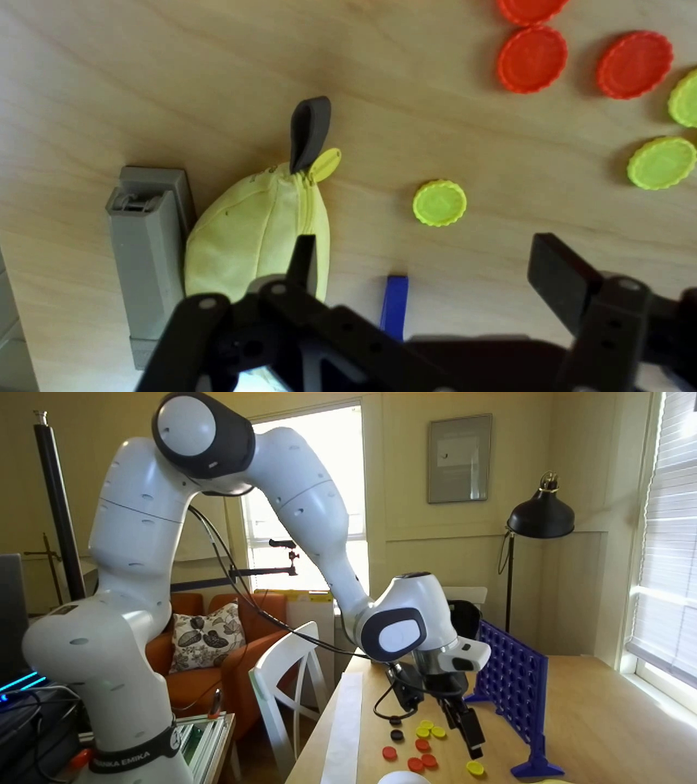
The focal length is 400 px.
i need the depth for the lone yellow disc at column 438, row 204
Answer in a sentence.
It's about 0.246m away.
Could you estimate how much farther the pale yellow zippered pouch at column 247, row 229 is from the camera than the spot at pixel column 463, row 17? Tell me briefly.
Estimated 0.037m.
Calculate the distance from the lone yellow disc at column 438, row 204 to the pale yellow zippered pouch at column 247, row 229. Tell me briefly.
Looks like 0.115m.
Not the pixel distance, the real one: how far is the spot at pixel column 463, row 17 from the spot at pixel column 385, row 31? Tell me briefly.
About 0.036m.
